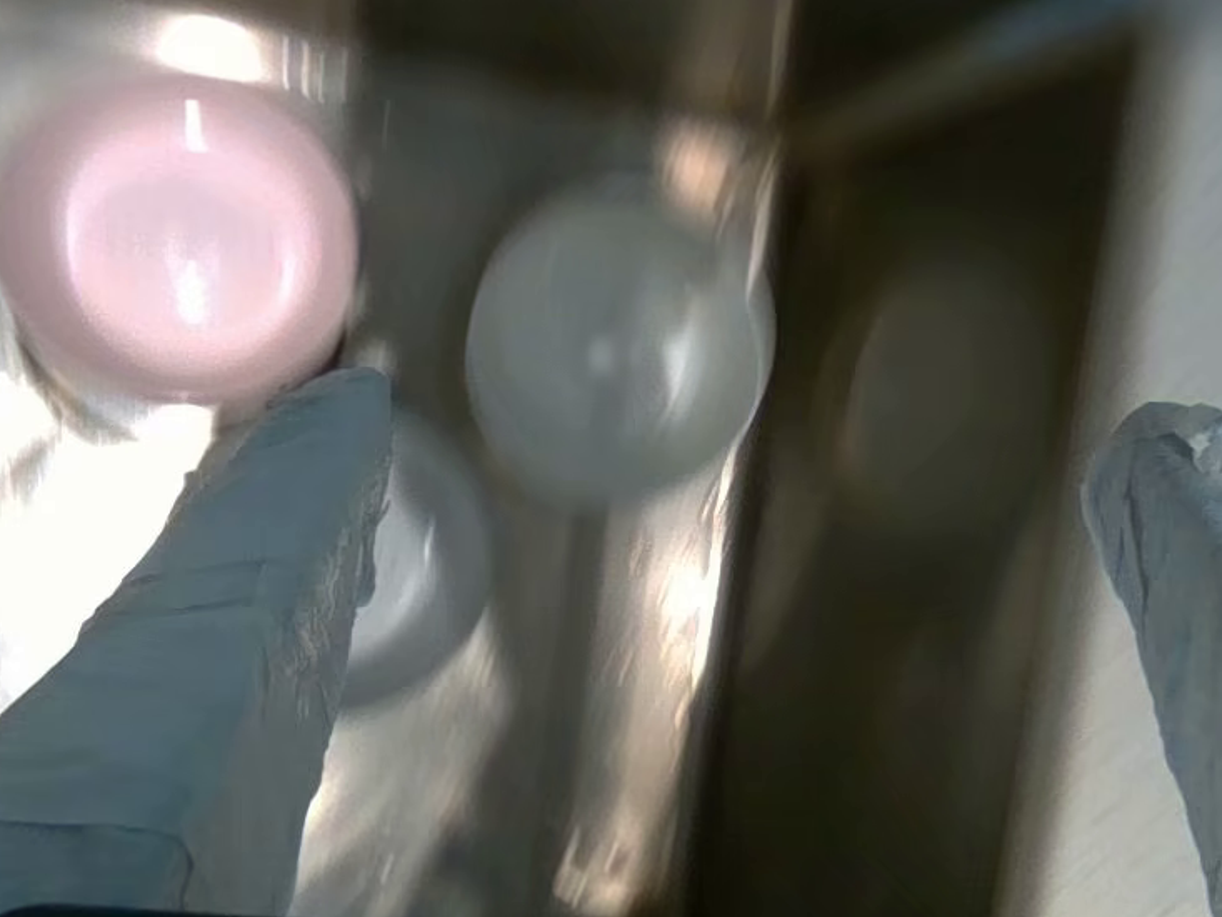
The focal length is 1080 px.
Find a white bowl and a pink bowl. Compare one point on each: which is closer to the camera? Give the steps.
White bowl: pixel (616, 337), depth ≈ 44.2 cm
Pink bowl: pixel (172, 237), depth ≈ 39.5 cm
Comparison: 39.5 < 44.2
Answer: pink bowl
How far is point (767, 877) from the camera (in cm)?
45.6
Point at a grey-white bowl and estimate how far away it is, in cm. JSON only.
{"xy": [424, 554], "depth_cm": 44.0}
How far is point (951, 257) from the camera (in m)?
0.374
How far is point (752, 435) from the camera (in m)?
0.482
